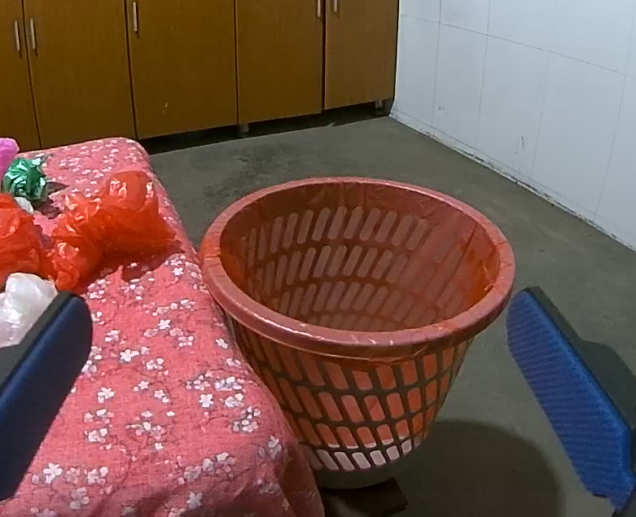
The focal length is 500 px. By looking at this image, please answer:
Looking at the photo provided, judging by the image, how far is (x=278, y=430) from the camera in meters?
0.292

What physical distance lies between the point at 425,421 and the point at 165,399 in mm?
271

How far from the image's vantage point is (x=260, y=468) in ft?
0.883

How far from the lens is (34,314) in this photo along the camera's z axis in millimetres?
281

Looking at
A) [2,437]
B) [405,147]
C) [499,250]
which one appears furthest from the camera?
[405,147]

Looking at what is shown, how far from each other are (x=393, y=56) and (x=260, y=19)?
66.0 cm

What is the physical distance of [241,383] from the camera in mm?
310

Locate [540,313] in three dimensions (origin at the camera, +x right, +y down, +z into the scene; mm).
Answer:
(49, 14, 104)

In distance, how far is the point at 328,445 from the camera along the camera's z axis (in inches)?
17.72

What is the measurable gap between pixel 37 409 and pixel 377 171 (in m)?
1.730

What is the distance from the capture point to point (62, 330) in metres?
0.096

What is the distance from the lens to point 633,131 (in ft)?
3.856

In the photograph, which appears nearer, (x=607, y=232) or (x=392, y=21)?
(x=607, y=232)

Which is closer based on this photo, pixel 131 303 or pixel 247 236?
pixel 131 303

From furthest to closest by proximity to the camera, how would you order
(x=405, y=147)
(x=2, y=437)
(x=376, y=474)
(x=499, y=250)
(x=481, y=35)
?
(x=405, y=147)
(x=481, y=35)
(x=376, y=474)
(x=499, y=250)
(x=2, y=437)

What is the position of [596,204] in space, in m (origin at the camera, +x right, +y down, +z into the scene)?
(0.865, -0.130, 1.377)

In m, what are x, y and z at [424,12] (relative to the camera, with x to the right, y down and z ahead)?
(0.446, -0.982, 1.820)

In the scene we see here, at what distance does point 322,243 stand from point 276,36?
4.904 ft

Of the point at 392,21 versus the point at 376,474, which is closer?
the point at 376,474

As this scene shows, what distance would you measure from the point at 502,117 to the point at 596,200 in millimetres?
473

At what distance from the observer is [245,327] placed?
1.292 ft

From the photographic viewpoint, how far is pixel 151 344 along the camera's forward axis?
13.01 inches

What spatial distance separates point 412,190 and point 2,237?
40.8 cm
